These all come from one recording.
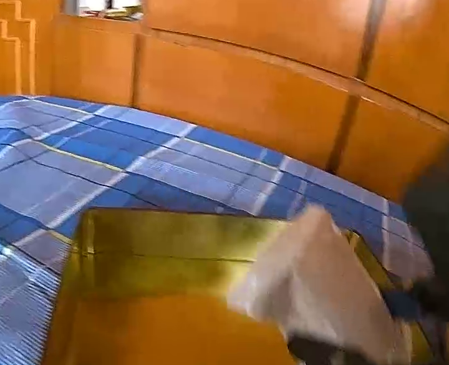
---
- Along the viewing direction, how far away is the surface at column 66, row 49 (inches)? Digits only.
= 29.3
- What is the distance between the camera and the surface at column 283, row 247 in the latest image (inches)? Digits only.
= 8.0
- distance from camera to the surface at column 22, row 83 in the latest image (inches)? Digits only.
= 50.0
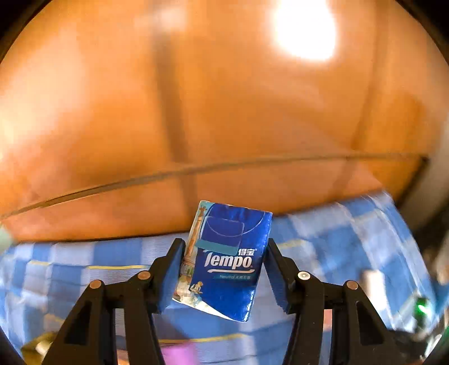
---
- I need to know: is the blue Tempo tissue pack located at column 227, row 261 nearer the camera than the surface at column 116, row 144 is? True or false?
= true
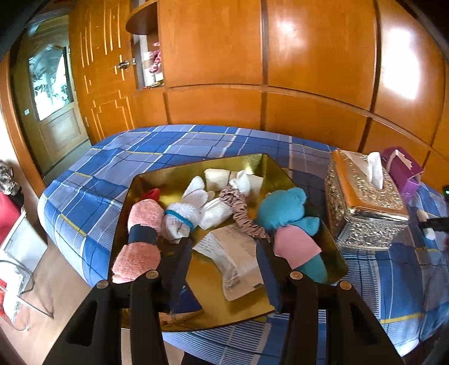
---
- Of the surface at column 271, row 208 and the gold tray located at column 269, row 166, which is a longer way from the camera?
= gold tray located at column 269, row 166
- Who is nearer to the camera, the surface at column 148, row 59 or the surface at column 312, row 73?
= surface at column 312, row 73
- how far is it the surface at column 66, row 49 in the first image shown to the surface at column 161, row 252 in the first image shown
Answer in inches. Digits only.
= 23.5
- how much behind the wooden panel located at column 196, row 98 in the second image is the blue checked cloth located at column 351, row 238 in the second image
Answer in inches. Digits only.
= 5.5
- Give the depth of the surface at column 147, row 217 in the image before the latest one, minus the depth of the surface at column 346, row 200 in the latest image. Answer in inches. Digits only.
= 6.3
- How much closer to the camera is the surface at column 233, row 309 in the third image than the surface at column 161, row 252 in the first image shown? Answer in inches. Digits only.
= 6.9
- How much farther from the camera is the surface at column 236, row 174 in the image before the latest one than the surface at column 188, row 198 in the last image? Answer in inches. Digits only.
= 1.7
